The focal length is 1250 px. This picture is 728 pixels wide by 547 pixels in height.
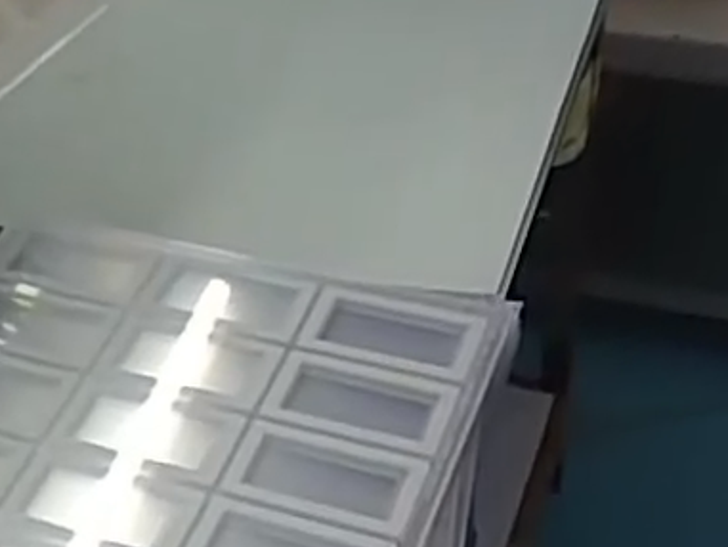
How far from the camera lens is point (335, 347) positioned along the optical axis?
577mm

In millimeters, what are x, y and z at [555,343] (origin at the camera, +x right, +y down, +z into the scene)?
(233, 87, 1542)

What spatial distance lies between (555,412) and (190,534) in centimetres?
100.6

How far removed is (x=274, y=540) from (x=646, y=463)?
3.578 ft

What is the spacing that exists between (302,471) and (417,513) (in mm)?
53

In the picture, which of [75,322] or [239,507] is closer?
[239,507]

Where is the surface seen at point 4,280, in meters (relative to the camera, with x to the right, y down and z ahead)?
(-0.181, 0.004, 0.626)

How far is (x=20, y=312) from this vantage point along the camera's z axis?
61.1 centimetres

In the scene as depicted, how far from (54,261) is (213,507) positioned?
0.634 feet

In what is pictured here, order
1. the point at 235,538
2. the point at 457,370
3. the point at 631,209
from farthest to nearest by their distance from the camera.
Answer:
the point at 631,209
the point at 457,370
the point at 235,538

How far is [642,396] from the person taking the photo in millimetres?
1532

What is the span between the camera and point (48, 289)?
62.6cm

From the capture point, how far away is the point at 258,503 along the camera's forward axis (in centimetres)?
51.2

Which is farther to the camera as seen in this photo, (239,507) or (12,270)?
(12,270)

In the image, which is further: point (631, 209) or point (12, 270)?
point (631, 209)

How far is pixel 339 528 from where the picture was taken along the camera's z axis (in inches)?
19.81

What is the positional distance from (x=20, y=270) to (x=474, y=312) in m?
0.233

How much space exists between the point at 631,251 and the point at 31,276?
1.028 meters

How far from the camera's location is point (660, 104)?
1.445m

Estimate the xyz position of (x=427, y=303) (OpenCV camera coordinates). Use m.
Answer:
(0.030, 0.014, 0.596)

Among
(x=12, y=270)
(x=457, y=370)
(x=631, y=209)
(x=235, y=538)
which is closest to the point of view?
(x=235, y=538)

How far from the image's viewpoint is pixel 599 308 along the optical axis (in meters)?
1.551

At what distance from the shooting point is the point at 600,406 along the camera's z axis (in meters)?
1.505
